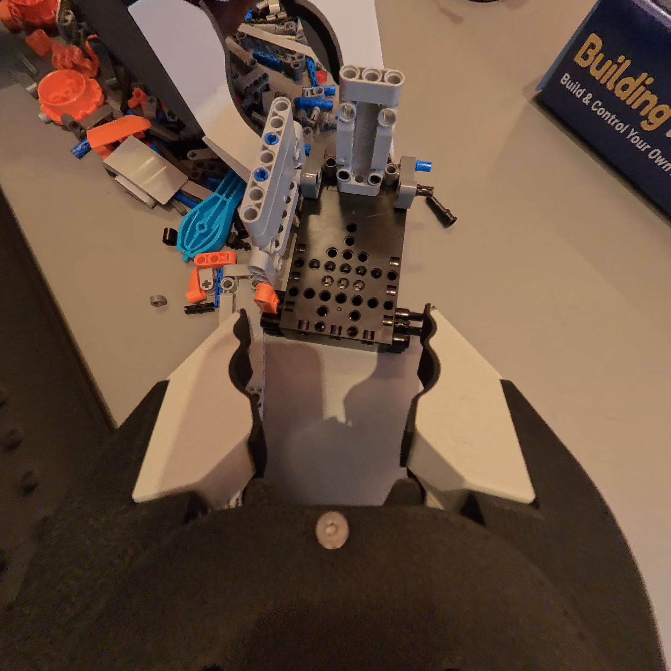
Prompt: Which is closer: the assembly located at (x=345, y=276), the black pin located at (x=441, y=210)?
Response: The closer one is the assembly.

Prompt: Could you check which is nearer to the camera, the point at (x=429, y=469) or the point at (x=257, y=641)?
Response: The point at (x=257, y=641).

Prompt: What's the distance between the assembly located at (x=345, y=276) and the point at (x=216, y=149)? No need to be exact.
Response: The distance is about 8 cm.

